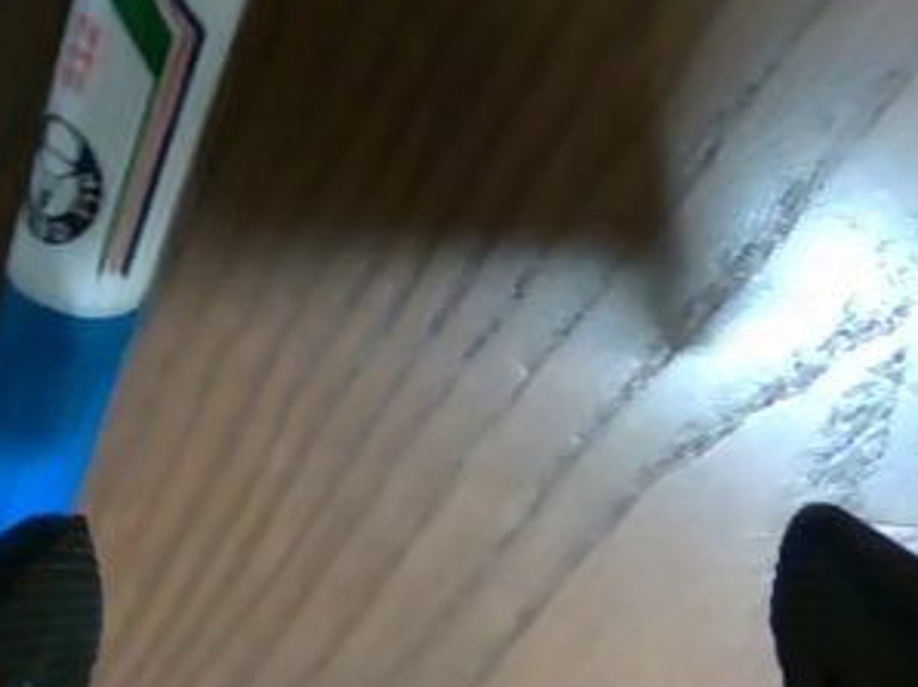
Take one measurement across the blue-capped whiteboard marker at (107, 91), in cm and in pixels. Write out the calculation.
Real size ≈ 1.5 cm
Endpoints: (55, 74), (204, 124)
Apparent size = √((204 − 55)² + (124 − 74)²) = 157 px
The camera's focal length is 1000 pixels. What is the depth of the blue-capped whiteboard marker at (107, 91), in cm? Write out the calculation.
Distance from the camera = focal length × real size ÷ apparent size = 1000 × 1.5 ÷ 157 = 9.6 cm
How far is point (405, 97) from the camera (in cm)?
10.7
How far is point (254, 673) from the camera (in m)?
0.143
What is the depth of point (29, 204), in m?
0.103
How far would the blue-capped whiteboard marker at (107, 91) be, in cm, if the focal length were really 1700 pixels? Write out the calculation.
Distance from the camera = focal length × real size ÷ apparent size = 1700 × 1.5 ÷ 157 = 16.2 cm
